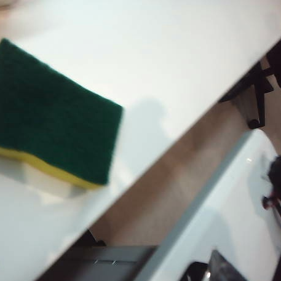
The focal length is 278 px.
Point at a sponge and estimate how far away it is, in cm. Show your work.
Location: (39, 117)
Edge pixels: (25, 164), (71, 80)
Size in the image = √((71 − 25)² + (164 − 80)²) = 96 px
True size ≈ 6.9 cm
Depth = focal length × true size ÷ size in the image = 278 × 6.9 ÷ 96 = 20.0 cm
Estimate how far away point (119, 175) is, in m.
0.255
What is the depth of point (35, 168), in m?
0.206
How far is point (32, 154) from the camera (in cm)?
17.8
